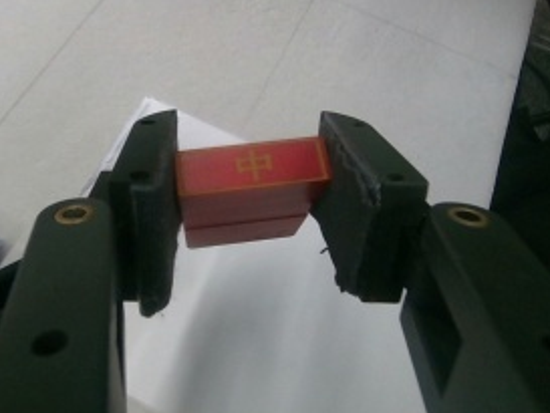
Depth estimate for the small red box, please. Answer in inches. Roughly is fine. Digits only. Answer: 4
